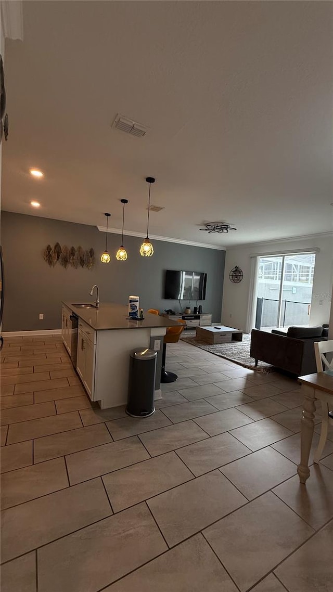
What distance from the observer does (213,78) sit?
5.08 ft

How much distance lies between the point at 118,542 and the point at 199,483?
64 centimetres

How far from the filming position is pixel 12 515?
54.9 inches

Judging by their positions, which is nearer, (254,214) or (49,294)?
(254,214)

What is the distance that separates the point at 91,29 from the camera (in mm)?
1287

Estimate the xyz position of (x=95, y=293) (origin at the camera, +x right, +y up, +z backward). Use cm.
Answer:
(-176, 7, -613)

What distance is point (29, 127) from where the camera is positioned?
2152 millimetres

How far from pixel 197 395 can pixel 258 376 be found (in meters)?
1.29

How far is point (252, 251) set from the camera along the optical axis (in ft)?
23.9

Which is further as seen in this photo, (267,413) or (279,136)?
(267,413)

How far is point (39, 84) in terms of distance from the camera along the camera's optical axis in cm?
167

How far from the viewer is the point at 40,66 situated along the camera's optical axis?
1530 mm

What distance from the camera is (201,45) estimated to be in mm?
1339

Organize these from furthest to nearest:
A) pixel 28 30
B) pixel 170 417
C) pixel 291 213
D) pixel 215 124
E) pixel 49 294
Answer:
pixel 49 294
pixel 291 213
pixel 170 417
pixel 215 124
pixel 28 30

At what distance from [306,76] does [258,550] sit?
2.71m

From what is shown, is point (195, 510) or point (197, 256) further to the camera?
point (197, 256)

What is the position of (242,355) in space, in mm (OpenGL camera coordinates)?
(1513, -1183, -4875)

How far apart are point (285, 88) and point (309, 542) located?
2712mm

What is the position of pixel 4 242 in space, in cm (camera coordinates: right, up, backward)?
(-338, 112, -514)

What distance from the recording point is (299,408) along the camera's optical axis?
2.88 meters

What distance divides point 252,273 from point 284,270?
928mm

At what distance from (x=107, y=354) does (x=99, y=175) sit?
7.20ft

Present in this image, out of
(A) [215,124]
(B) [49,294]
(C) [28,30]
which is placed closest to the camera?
(C) [28,30]
